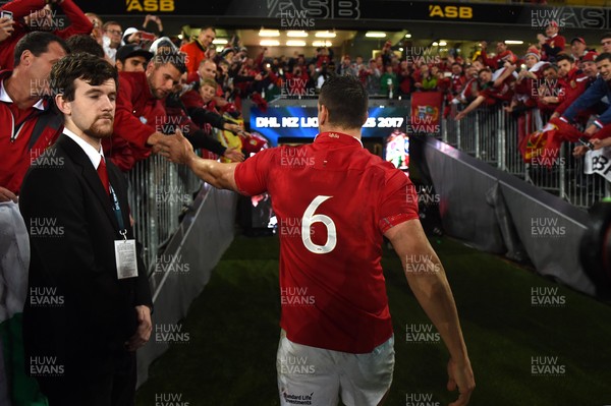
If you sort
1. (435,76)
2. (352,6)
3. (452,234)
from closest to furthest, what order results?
(452,234) → (435,76) → (352,6)

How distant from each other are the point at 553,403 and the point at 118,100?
15.0ft

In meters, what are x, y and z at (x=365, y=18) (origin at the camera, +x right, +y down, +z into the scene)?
(2.71, -8.37, 24.55)

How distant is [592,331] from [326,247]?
543cm

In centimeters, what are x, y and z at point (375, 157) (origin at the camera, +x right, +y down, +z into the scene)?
(32, -21, 251)

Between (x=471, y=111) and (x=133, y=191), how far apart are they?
8.38m

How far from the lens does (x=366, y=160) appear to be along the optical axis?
97.1 inches

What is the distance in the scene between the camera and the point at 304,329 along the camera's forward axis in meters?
2.49

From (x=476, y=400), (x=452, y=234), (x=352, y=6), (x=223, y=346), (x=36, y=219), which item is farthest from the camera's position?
(x=352, y=6)

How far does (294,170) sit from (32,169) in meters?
1.14

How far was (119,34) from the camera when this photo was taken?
24.8 feet

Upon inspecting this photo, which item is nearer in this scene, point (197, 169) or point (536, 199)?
point (197, 169)

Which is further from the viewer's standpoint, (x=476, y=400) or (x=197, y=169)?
(x=476, y=400)

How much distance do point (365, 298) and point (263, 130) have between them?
990 cm

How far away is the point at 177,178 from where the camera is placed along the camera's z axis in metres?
7.31

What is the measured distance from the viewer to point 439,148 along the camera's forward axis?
1262 centimetres

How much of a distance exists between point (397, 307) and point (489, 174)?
435 centimetres

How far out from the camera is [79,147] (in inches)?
97.3

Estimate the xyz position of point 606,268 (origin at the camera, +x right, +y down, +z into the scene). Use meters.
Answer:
(2.56, 0.55, 4.60)

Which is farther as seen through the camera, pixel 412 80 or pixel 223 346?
pixel 412 80

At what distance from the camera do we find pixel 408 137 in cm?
1311

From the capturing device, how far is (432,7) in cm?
2486

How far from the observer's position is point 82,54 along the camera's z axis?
8.50 ft
